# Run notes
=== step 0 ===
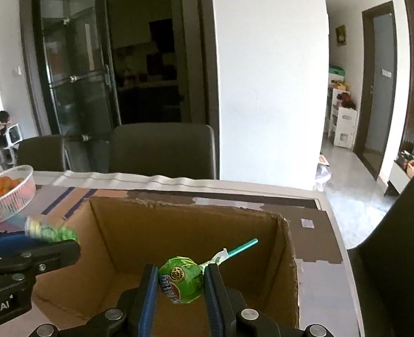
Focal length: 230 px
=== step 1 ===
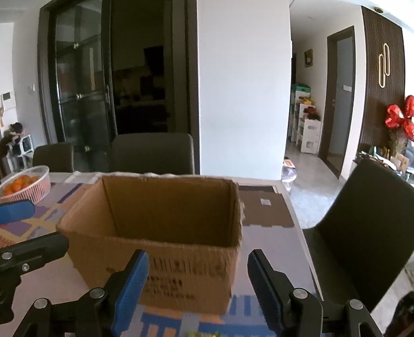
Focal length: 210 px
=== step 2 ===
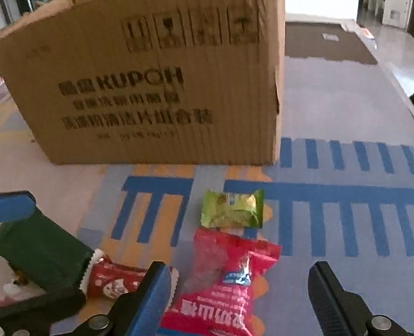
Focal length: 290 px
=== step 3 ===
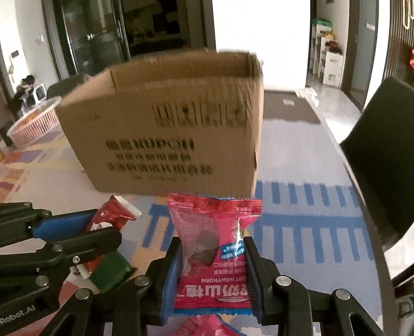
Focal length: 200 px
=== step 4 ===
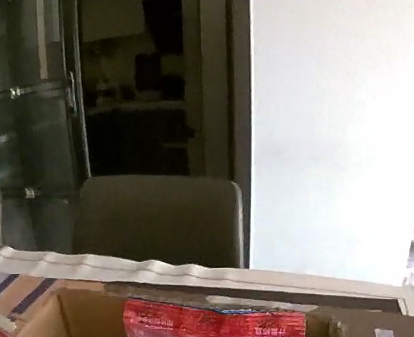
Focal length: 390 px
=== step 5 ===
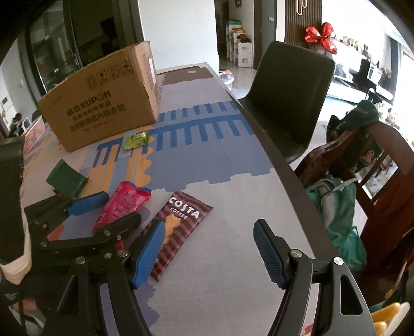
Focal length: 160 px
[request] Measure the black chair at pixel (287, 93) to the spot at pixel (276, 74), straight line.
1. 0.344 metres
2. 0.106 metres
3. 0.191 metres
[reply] 2. 0.106 metres
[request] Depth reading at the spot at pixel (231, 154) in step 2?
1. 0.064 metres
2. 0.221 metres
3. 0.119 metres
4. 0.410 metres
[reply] 2. 0.221 metres
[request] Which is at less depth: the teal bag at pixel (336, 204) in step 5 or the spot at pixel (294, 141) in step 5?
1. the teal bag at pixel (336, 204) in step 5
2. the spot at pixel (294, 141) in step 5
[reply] 1. the teal bag at pixel (336, 204) in step 5
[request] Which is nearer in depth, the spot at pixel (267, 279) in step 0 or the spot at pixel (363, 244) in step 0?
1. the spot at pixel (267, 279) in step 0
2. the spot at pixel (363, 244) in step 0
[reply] 1. the spot at pixel (267, 279) in step 0
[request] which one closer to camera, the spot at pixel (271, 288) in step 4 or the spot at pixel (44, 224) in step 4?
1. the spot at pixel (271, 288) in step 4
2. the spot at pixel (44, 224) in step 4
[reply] 1. the spot at pixel (271, 288) in step 4
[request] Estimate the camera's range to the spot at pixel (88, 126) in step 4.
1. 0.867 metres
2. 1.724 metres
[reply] 2. 1.724 metres
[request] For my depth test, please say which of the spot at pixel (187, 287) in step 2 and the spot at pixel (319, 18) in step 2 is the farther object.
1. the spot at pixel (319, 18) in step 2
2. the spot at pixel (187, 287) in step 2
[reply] 1. the spot at pixel (319, 18) in step 2
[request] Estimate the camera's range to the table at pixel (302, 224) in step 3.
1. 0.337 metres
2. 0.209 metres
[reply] 2. 0.209 metres
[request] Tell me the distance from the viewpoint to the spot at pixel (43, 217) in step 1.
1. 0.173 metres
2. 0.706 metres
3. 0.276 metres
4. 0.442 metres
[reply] 4. 0.442 metres
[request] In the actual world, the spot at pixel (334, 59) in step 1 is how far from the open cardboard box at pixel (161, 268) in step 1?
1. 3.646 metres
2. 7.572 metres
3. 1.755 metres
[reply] 1. 3.646 metres
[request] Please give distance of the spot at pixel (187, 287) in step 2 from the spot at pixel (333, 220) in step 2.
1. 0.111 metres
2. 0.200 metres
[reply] 1. 0.111 metres
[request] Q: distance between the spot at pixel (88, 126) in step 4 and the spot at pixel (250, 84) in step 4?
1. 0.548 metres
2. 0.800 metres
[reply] 2. 0.800 metres
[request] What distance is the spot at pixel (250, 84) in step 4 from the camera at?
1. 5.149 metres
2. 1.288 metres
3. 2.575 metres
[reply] 2. 1.288 metres
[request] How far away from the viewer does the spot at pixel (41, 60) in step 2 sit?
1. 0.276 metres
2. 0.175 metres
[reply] 2. 0.175 metres
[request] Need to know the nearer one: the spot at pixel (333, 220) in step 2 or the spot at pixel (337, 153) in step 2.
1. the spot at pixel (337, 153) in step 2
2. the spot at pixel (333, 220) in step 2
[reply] 2. the spot at pixel (333, 220) in step 2
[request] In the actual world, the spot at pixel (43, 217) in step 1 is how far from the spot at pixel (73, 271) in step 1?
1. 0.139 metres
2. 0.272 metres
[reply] 2. 0.272 metres
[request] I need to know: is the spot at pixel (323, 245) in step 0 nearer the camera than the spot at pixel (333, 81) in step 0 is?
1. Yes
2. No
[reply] 1. Yes
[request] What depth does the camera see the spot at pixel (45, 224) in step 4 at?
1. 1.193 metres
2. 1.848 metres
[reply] 2. 1.848 metres
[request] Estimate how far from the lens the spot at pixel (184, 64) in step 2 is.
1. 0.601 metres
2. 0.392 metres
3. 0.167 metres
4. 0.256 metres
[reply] 3. 0.167 metres
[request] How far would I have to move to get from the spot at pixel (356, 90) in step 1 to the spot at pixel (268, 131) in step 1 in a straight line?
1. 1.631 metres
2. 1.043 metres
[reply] 1. 1.631 metres
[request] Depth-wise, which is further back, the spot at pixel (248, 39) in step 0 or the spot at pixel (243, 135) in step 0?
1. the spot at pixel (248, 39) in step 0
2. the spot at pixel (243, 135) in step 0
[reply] 2. the spot at pixel (243, 135) in step 0
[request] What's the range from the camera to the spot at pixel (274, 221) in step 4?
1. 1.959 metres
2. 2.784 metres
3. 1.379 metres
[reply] 3. 1.379 metres
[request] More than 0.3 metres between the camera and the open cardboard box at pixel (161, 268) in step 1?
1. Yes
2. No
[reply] 2. No
